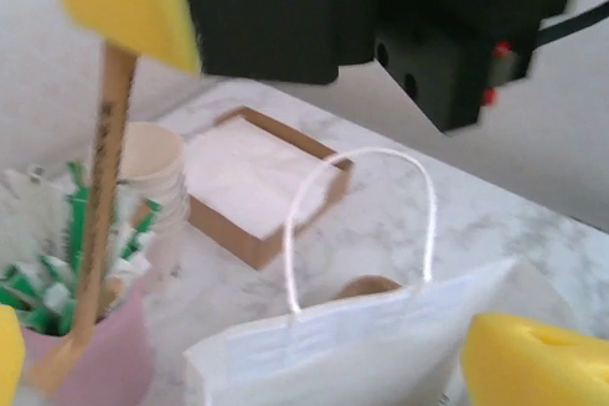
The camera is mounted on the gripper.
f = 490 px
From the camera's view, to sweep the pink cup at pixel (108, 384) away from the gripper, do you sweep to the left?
Yes.
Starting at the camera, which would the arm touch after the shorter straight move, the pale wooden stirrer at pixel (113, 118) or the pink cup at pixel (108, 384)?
The pale wooden stirrer.
